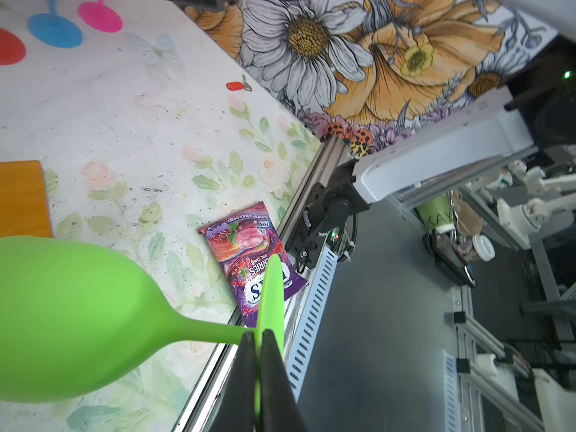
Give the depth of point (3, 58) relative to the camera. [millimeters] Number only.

312

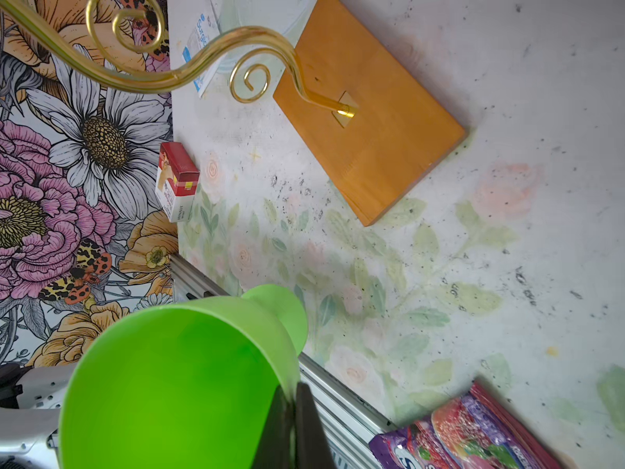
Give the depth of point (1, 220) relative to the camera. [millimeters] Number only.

450

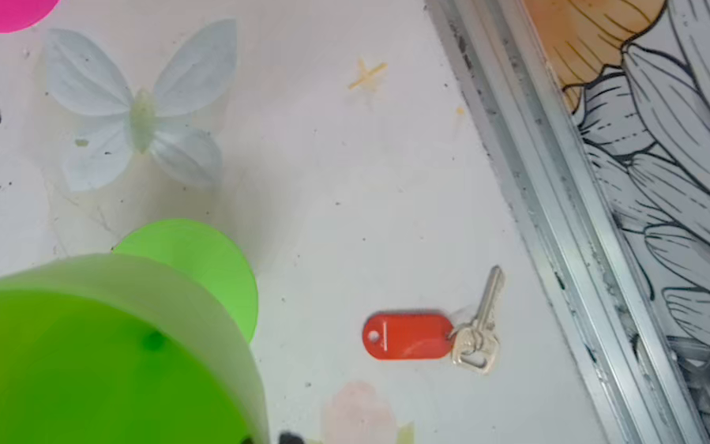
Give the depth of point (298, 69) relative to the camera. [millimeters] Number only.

280

